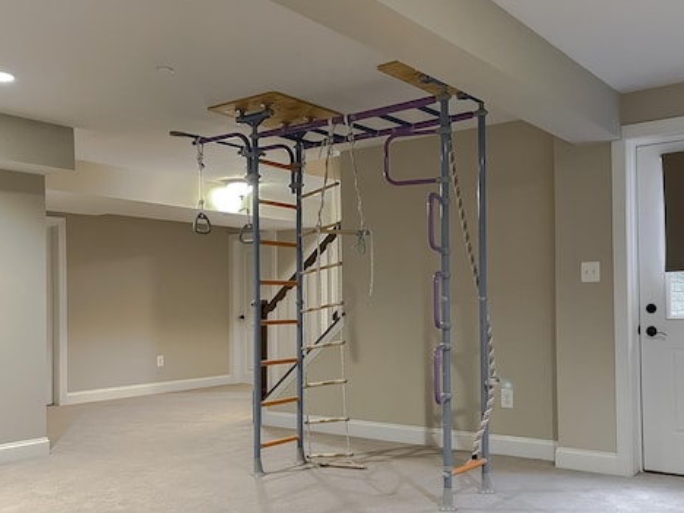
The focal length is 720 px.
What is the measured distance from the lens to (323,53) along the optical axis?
3505 mm

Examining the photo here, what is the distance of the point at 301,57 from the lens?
3.57 m

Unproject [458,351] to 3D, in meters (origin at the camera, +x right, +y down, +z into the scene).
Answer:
(0.82, 0.67, 5.05)

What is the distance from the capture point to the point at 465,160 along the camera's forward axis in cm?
509

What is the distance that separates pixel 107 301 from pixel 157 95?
14.2ft

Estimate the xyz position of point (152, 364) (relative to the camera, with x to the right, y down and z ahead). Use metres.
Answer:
(-2.19, 1.25, 8.40)

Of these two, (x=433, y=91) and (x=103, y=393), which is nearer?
(x=433, y=91)

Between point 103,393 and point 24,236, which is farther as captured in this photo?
point 103,393

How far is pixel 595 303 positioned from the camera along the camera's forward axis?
14.0 ft

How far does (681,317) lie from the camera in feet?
13.5

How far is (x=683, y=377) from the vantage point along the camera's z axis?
4.10 metres

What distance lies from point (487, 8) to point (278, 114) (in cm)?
190

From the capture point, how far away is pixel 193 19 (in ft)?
10.2

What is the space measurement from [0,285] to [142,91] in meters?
1.79

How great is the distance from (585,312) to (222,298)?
19.1ft

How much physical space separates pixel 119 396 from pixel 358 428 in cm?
359

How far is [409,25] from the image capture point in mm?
2478

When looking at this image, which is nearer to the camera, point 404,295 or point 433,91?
point 433,91

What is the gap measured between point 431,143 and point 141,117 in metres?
2.02

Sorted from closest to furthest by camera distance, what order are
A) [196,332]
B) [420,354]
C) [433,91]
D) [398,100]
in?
[433,91]
[398,100]
[420,354]
[196,332]

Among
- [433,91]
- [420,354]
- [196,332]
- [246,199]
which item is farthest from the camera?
[196,332]

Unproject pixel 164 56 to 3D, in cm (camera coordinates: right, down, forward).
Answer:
(-86, -97, 356)

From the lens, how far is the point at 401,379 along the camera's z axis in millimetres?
5300
